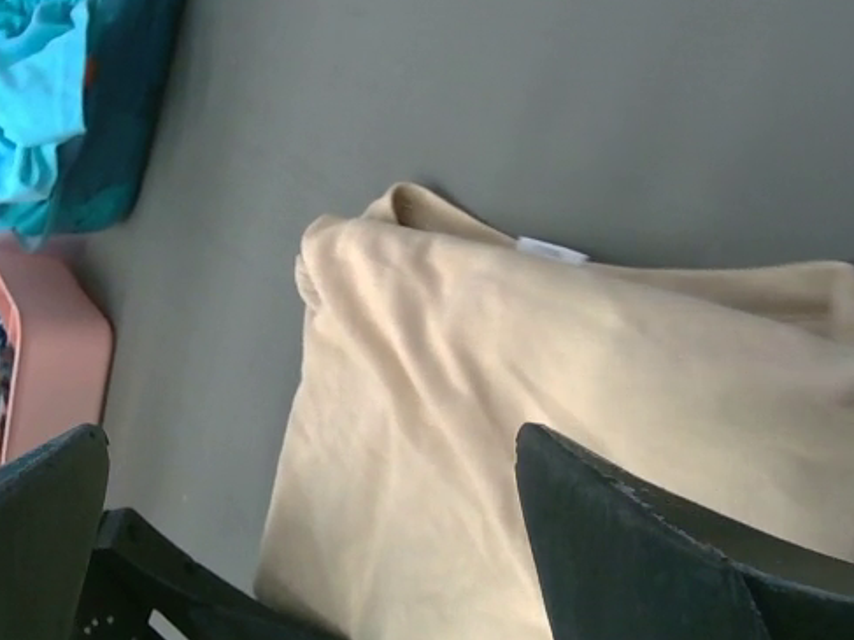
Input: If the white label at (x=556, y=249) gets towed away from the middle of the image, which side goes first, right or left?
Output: right
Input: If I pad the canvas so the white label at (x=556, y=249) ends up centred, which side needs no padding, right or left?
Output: left
